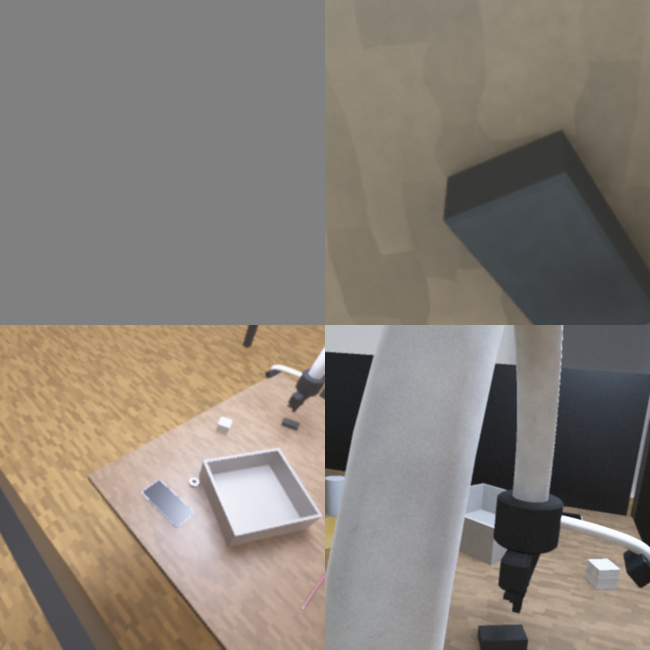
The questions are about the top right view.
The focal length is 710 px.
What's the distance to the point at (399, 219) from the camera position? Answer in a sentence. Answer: Its depth is about 180 millimeters.
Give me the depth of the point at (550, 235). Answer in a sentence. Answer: It's 158 millimeters away.
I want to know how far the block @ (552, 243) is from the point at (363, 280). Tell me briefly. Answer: ~62 millimeters
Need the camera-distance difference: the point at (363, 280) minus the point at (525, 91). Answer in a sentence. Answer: The point at (363, 280) is farther by 42 millimeters.
